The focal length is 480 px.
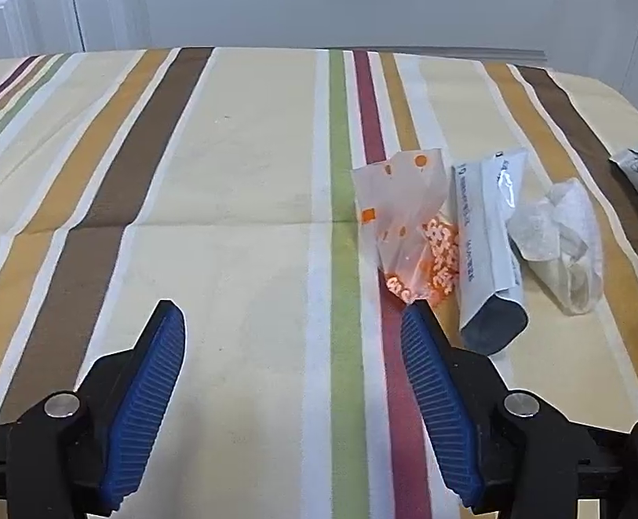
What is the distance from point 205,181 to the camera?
0.25m

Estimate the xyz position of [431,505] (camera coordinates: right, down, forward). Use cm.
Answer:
(3.7, 8.1, 14.1)

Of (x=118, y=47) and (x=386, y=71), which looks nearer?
(x=386, y=71)

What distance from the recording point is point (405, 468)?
0.15 meters

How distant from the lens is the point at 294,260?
0.696 feet

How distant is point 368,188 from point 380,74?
171 mm

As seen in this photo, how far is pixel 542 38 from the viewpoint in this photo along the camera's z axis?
2.052 feet

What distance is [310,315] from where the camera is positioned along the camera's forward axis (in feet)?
0.63

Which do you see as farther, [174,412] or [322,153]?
[322,153]

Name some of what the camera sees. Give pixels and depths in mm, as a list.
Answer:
- orange bag (411, 235): 194 mm

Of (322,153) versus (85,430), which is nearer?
(85,430)

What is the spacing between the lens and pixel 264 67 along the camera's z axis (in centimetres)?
34.5

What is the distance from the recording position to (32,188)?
24.0 cm

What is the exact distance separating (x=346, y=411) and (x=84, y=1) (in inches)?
23.23

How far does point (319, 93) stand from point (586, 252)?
0.21 metres

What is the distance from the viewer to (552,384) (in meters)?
0.17

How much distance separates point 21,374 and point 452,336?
17.1 cm

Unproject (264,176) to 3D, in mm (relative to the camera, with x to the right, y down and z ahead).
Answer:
(-29, -44, 252)
